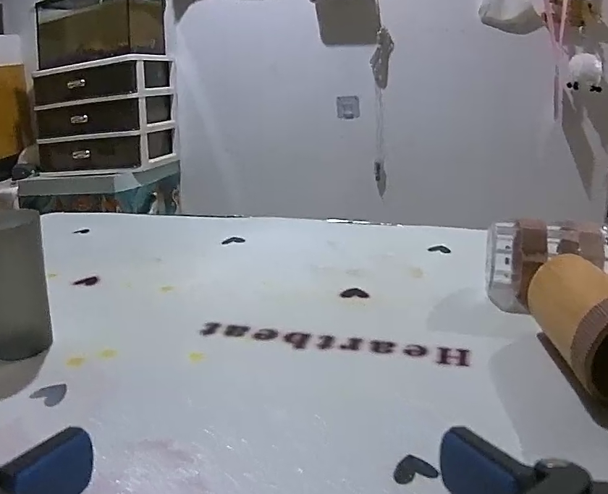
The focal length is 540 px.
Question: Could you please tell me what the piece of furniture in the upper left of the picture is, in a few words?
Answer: A small drawer unit

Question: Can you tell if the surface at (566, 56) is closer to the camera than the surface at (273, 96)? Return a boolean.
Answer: true

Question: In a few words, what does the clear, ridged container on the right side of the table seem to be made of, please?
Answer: Clear plastic

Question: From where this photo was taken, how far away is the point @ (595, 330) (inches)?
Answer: Depth: 11.7 inches.

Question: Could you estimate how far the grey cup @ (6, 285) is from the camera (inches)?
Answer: About 14.6 inches from the camera.

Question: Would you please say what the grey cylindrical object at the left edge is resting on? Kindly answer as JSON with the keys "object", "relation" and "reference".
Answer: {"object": "grey cylindrical object", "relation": "on", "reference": "white table"}

